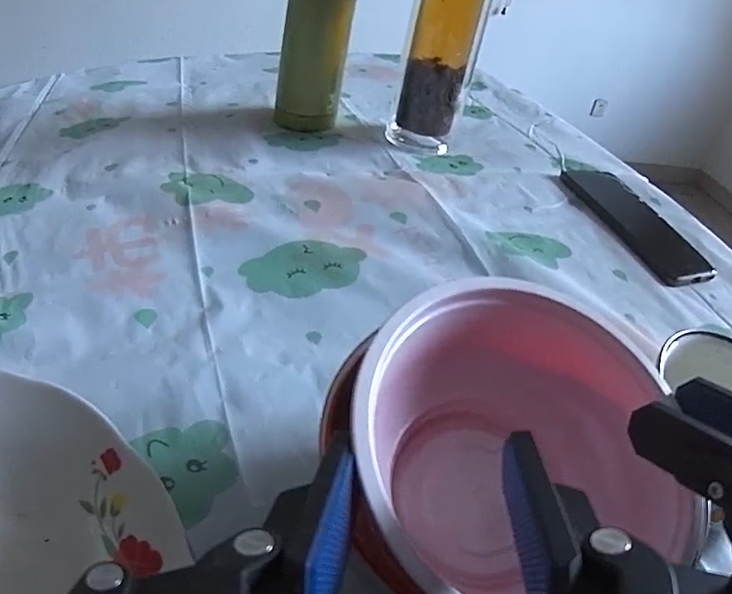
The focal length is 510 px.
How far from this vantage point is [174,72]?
1.727ft

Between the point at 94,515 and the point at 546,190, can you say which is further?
the point at 546,190

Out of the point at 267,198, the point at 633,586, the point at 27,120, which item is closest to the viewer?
the point at 633,586

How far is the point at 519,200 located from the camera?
0.388 m

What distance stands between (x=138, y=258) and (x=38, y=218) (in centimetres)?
9.7

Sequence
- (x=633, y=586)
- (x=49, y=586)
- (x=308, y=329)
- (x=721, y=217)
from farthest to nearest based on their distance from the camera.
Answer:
(x=721, y=217) → (x=308, y=329) → (x=49, y=586) → (x=633, y=586)

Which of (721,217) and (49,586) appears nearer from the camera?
(49,586)

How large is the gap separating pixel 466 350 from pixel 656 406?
0.065 meters

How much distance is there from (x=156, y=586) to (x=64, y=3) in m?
1.760

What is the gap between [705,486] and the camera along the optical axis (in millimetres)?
105

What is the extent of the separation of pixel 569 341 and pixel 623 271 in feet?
0.700

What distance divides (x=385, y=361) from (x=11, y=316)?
214 millimetres

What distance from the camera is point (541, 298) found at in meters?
0.162

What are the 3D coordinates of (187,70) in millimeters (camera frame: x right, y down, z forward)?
(-218, -269, 537)

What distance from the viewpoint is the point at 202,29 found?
1.454 meters

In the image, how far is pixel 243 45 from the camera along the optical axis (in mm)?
1542

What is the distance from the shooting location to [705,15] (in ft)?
6.473

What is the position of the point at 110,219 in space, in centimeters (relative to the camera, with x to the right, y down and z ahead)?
(-16.5, -5.0, 29.5)

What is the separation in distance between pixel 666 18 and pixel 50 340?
2.786 m

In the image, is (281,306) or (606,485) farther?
(281,306)

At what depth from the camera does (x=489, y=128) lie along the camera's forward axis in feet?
1.676

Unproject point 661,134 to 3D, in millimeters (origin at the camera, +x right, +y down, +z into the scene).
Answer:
(1668, -967, 2458)

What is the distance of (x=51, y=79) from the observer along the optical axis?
0.501 metres
